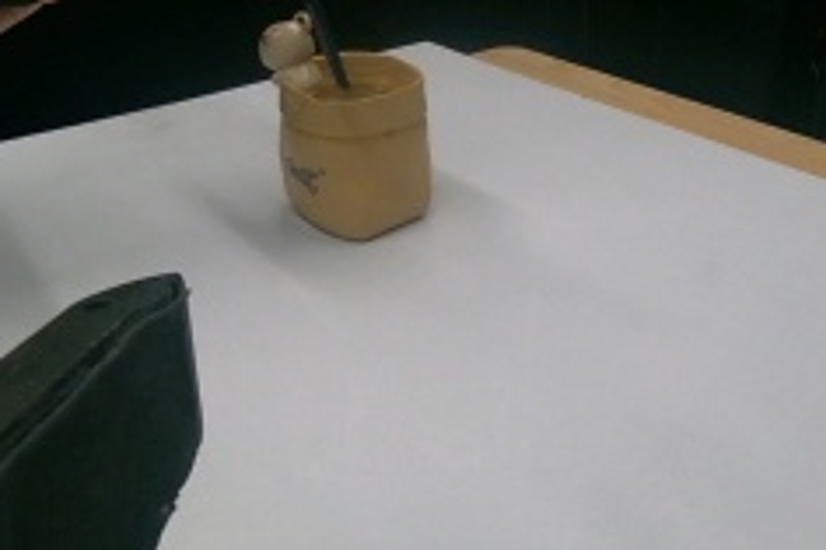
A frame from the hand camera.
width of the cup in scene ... 7 centimeters
